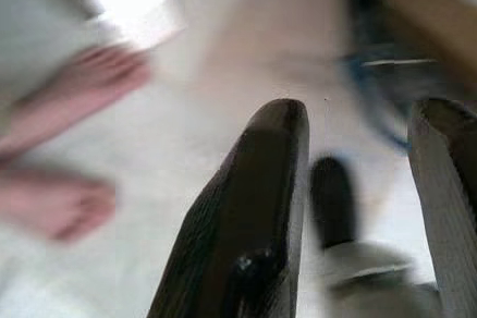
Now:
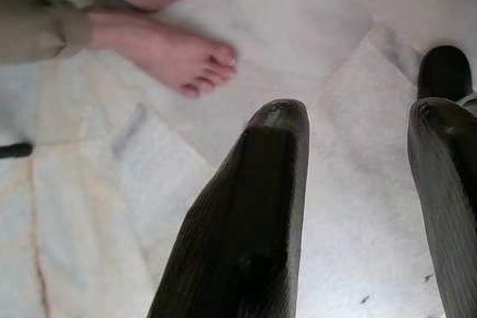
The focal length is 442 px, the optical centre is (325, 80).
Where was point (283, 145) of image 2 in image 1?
on the gripper
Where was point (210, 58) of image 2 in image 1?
[85, 200]
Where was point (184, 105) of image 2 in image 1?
[59, 255]
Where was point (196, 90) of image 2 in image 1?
[72, 237]
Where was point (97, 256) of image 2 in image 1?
out of view
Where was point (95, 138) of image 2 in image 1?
out of view
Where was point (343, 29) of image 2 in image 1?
[226, 151]
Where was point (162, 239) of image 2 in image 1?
out of view
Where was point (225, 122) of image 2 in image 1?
[109, 266]
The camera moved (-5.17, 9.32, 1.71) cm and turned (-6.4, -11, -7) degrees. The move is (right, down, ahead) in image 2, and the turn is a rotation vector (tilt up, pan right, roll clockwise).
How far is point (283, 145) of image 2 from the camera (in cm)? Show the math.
In image 1: it moves with the camera, so can't triangulate
Estimated depth ≈ 7.3 cm
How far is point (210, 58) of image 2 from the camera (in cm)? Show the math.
In image 1: (85, 200)
Lens distortion: small
Corrected for the turn = (85, 200) rotated by (6.4, 11, 7) degrees = (181, 119)
Disparity in y = 119 − 58 = 61 px
Pixels from centre = 119 − 80 = 39 px
Depth = (focal length × move down − pixels from centre × move ahead) / disparity = (442 × 9.32 − 39 × 1.71) / 61 = (4119.44 − 66.69) / 61 = 4052.75 / 61 = 66.4 cm
